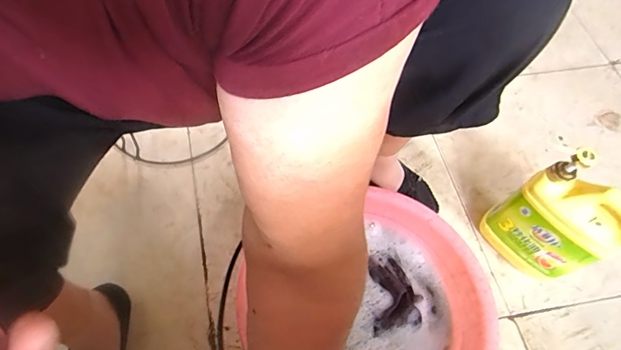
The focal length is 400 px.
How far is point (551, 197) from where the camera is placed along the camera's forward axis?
634mm

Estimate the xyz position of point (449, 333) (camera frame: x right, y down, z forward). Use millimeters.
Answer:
(195, 228, 596)

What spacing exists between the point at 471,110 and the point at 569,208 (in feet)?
0.75

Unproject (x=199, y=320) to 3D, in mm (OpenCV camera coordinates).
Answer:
(-189, 244, 650)

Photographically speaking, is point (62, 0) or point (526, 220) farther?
point (526, 220)

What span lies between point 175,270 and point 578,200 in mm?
633

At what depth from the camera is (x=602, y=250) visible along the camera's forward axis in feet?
1.97

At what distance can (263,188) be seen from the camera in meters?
0.22

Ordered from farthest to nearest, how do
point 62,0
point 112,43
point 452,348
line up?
point 452,348 → point 112,43 → point 62,0

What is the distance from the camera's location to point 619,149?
37.24 inches

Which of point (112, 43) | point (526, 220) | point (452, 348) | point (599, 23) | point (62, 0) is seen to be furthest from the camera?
point (599, 23)

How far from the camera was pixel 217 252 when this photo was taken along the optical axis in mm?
692

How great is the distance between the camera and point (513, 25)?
452 mm

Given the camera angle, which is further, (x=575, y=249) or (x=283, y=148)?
(x=575, y=249)

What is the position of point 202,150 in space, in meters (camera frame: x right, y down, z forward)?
(-0.226, -0.050, 0.819)

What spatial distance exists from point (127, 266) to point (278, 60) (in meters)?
0.65

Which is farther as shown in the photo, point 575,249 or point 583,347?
point 583,347

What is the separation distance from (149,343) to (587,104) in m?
1.04

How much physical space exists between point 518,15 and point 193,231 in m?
0.56

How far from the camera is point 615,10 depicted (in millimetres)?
1170

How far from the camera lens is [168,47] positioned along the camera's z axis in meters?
0.17

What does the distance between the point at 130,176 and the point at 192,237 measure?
7.15 inches

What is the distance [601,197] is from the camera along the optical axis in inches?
23.56
